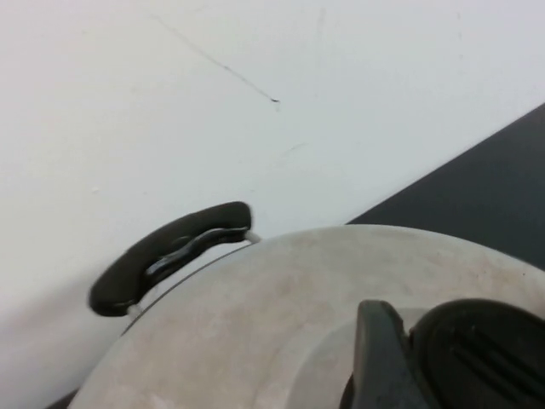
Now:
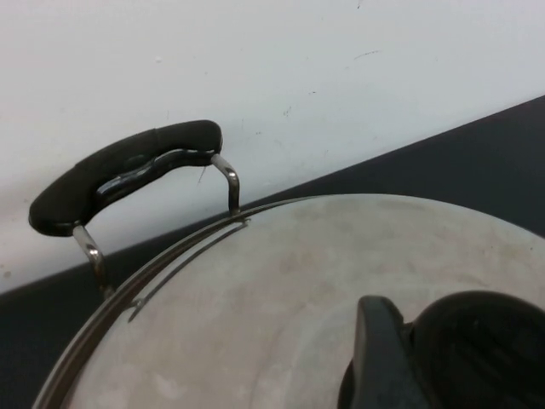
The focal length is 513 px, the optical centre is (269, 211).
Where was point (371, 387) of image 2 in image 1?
on the gripper
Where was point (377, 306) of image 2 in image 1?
on the gripper
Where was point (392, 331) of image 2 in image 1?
on the gripper
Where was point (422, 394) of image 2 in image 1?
on the gripper
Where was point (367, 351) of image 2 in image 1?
on the gripper
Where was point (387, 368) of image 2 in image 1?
on the gripper
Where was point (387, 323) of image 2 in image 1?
on the gripper
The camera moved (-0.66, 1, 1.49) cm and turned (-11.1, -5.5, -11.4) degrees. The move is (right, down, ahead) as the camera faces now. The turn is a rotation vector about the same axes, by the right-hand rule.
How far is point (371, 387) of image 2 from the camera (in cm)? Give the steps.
Same point in image 1: it moves with the camera, so can't triangulate
Estimated depth ≈ 7.7 cm
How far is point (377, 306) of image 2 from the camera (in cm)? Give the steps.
Same point in image 1: it moves with the camera, so can't triangulate
Estimated depth ≈ 10.5 cm
